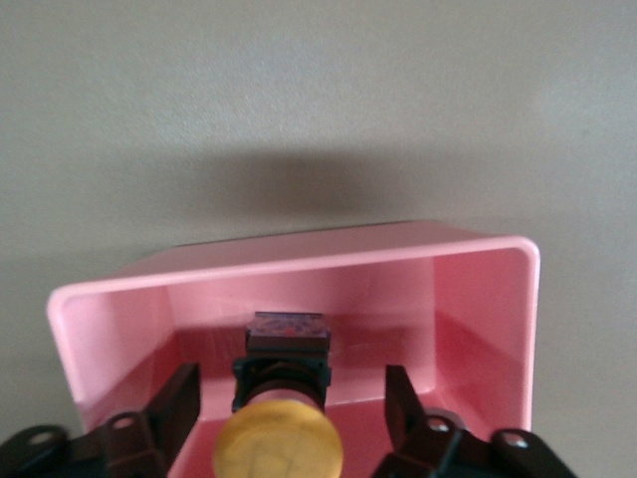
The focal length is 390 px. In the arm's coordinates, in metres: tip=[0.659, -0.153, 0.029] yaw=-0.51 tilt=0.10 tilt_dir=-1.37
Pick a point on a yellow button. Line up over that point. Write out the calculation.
Yellow button: at (279, 444)
Spot straight below the gripper: (294, 346)
Gap right in the image ≈ -0.005 m
Gap up in the image ≈ 0.013 m (measured parallel to the ground, though from here the point appears below the landing spot)
Image right, in the arm's axes = (cos(yaw), sin(yaw)) = (cos(-0.51), sin(-0.51)) = (0.873, -0.488)
Image up, in the arm's axes = (-sin(yaw), cos(yaw)) = (0.488, 0.873)
Move = gap right * image right + gap up * image up = -0.005 * (0.873, -0.488) + 0.013 * (0.488, 0.873) = (0.002, 0.014) m
Target = tip + move = (0.659, -0.153) + (0.002, 0.014) = (0.661, -0.139) m
Length of the move = sqrt(0.002^2 + 0.014^2) = 0.014 m
Already lined up (within 0.02 m)? 0.014 < 0.02, so yes
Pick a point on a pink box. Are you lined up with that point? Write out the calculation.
Pink box: at (478, 318)
Spot straight below the gripper: (294, 346)
Gap right in the image ≈ 0.076 m
Gap up in the image ≈ 0.026 m
Image right, in the arm's axes = (cos(yaw), sin(yaw)) = (cos(-0.51), sin(-0.51)) = (0.873, -0.488)
Image up, in the arm's axes = (-sin(yaw), cos(yaw)) = (0.488, 0.873)
Move = gap right * image right + gap up * image up = 0.076 * (0.873, -0.488) + 0.026 * (0.488, 0.873) = (0.079, -0.014) m
Target = tip + move = (0.659, -0.153) + (0.079, -0.014) = (0.738, -0.167) m
Length of the move = sqrt(0.079^2 + (-0.014)^2) = 0.080 m
Lined up (within 0.02 m)? 0.080 >= 0.02, so no
